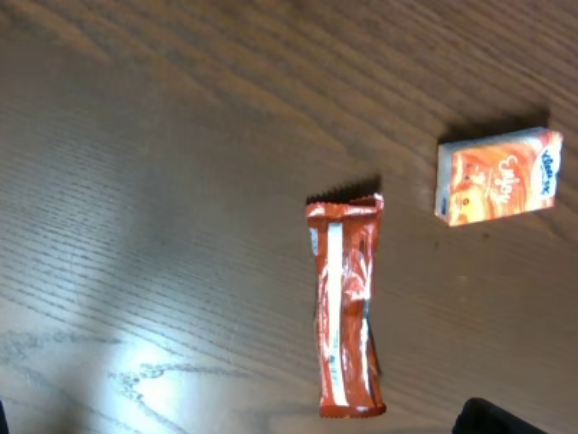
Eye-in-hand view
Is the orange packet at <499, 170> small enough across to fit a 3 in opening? Yes
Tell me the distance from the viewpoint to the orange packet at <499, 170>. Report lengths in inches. 11.7 in
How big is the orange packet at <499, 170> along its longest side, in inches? 3.0 in
